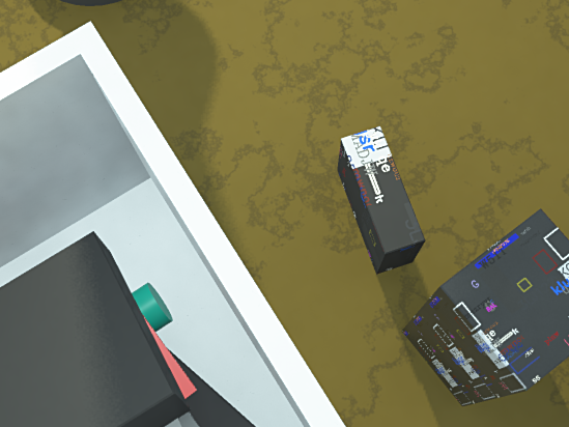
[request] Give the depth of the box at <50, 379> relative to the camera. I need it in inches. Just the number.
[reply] 17.0
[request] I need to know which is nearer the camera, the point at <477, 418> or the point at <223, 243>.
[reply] point at <223, 243>
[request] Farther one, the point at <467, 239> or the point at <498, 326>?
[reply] point at <467, 239>
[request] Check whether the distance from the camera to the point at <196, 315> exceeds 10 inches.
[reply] yes
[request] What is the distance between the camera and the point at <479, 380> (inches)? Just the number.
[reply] 20.2
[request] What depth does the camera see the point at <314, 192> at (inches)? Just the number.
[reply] 25.7
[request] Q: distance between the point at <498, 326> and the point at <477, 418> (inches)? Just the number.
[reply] 7.3
